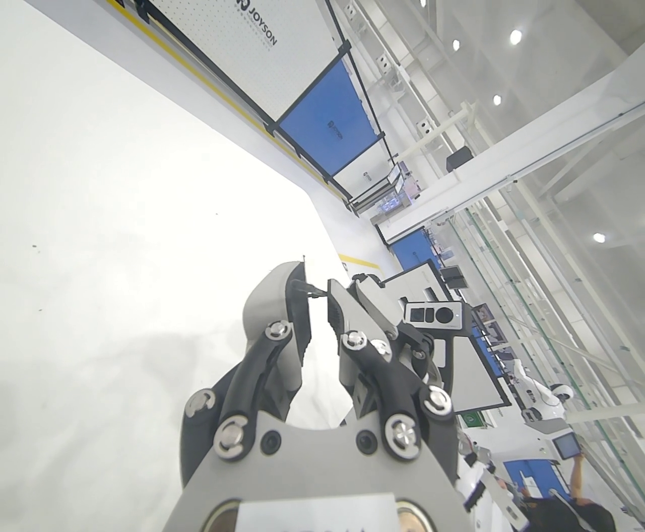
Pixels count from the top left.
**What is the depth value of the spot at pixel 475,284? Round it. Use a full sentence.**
The camera depth at the spot at pixel 475,284 is 421 cm.

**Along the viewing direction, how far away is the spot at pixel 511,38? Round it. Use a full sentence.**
The camera is separated from the spot at pixel 511,38 by 255 cm.

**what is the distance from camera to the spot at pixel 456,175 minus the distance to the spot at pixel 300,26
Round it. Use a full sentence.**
In this image, the spot at pixel 456,175 is behind the spot at pixel 300,26 by roughly 155 cm.

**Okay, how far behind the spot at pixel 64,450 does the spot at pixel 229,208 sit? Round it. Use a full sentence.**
The spot at pixel 229,208 is farther from the camera than the spot at pixel 64,450 by 24 cm.

